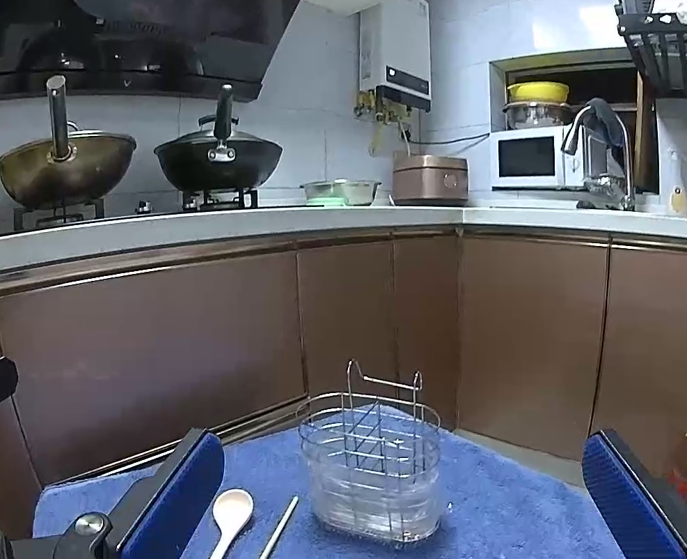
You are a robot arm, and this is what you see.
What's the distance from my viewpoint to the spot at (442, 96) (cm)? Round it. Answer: That's 183 cm.
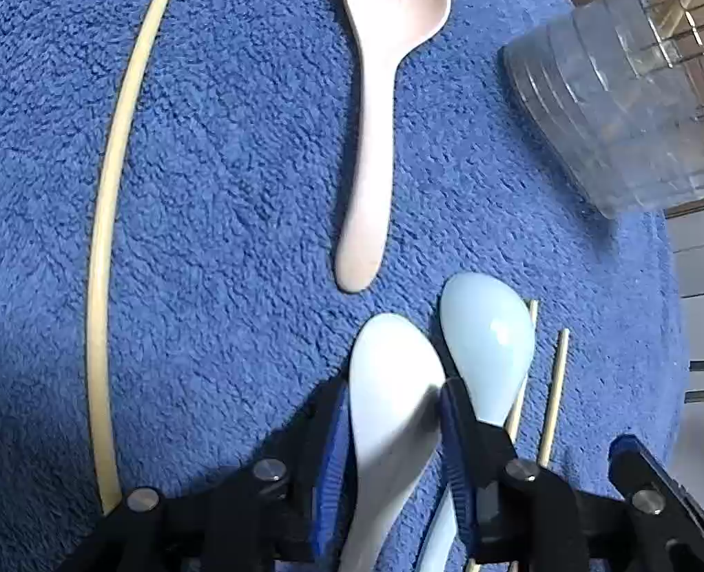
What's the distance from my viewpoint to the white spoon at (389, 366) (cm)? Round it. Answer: That's 13 cm.
